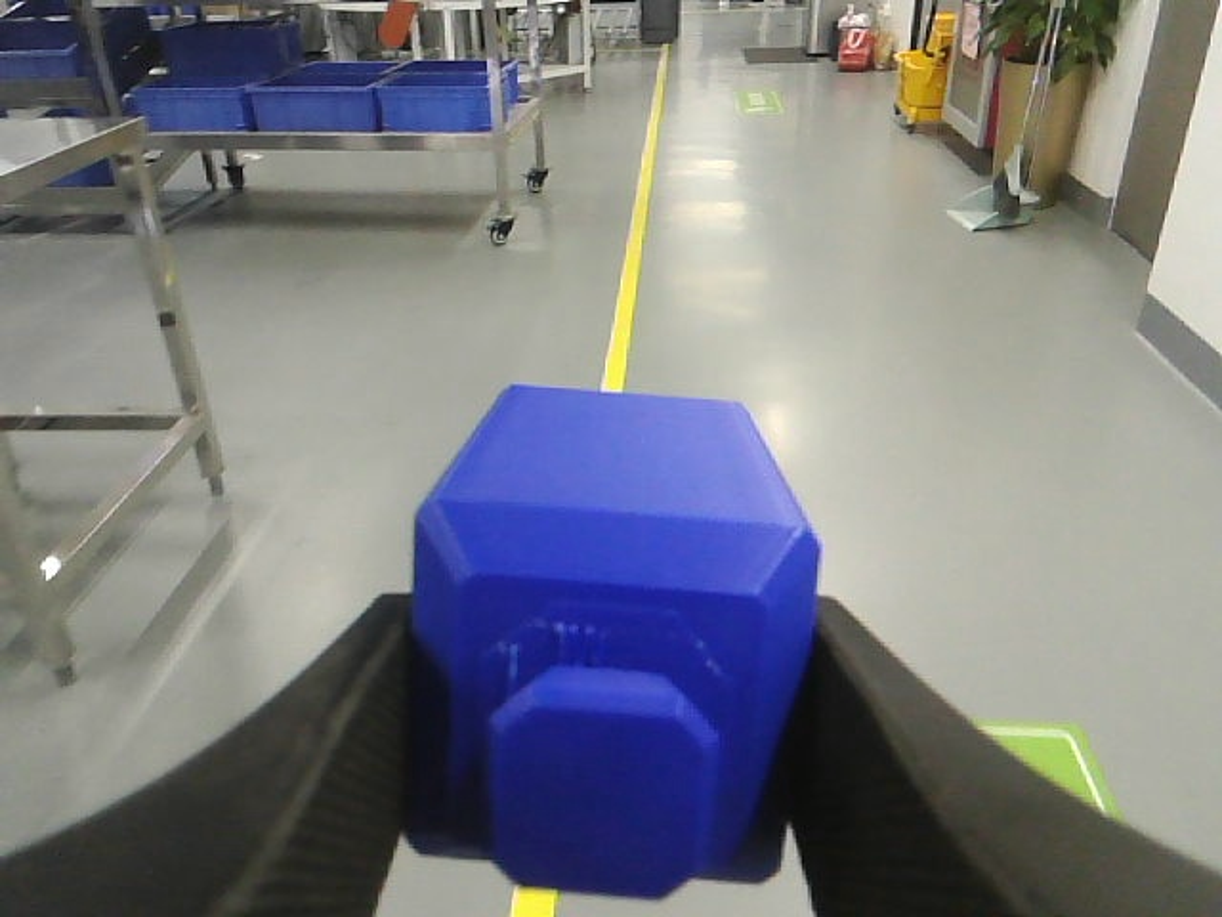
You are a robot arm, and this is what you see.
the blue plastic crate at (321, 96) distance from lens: 339.3cm
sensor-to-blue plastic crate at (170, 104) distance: 348.3cm
